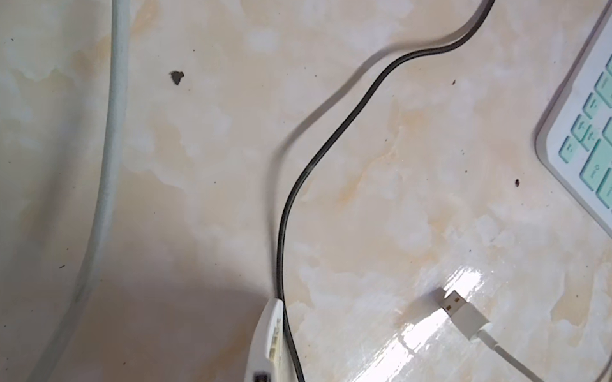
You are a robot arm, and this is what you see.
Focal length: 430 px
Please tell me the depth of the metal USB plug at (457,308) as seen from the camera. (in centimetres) 25.4 cm, roughly.
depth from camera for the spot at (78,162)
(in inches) I'd estimate 7.2 in.
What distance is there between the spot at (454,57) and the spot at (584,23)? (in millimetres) Just about 106 mm.
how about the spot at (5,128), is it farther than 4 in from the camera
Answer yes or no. Yes.
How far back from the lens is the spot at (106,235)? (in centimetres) Roughly 18.3 cm.
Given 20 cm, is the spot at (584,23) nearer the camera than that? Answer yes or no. No.
